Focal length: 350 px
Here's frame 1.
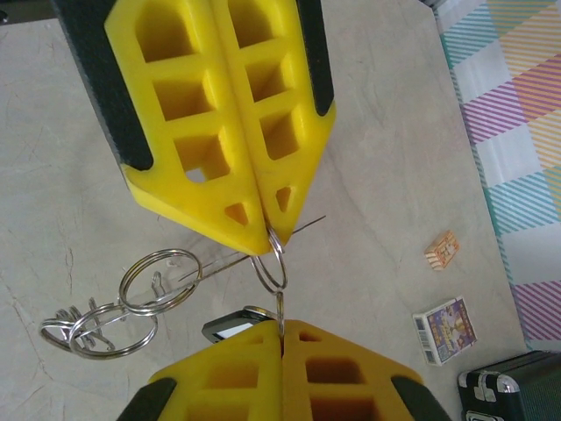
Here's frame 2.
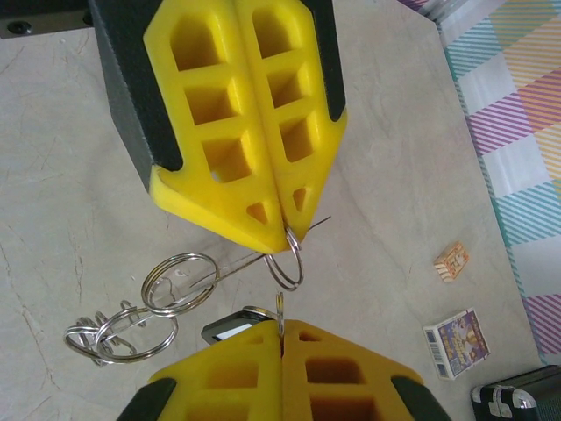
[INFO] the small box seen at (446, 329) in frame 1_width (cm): 5.8
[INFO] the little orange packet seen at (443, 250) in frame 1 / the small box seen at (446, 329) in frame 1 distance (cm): 10.3
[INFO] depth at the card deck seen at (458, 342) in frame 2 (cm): 39.7
